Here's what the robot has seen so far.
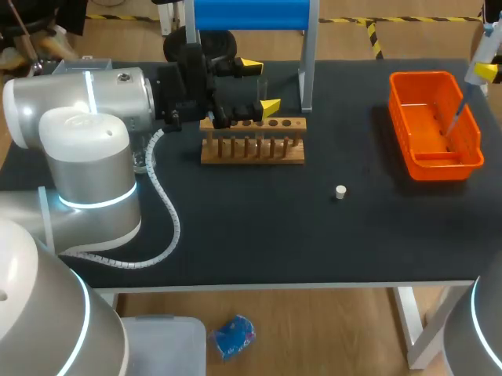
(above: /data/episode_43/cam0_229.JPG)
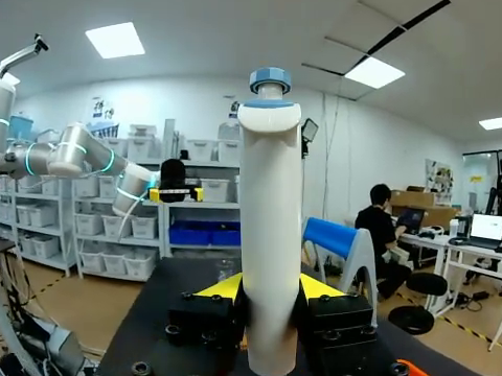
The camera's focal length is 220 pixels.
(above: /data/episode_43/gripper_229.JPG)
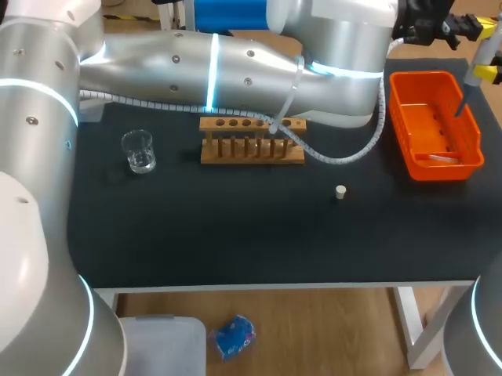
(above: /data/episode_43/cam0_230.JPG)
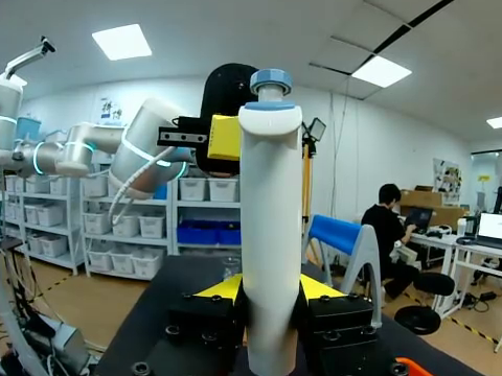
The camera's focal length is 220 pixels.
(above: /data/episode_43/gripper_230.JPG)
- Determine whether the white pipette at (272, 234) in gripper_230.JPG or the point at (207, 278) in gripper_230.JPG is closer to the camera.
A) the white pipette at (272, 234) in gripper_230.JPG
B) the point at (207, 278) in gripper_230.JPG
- A
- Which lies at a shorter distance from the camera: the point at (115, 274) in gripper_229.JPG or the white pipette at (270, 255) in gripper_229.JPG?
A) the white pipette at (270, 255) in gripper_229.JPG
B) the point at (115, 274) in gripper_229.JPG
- A
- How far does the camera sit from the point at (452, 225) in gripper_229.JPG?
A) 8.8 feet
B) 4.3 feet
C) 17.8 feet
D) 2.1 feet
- B
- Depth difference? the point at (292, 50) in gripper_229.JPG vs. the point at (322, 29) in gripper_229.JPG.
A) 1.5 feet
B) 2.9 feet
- A
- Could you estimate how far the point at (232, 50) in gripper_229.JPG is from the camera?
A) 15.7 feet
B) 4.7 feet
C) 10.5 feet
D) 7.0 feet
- D
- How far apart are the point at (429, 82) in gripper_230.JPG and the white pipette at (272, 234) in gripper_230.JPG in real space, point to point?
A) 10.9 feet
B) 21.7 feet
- A
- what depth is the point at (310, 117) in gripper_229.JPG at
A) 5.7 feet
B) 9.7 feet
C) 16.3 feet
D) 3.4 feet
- B
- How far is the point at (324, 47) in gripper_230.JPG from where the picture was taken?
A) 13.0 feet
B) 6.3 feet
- B
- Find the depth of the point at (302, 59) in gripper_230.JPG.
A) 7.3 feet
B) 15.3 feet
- A
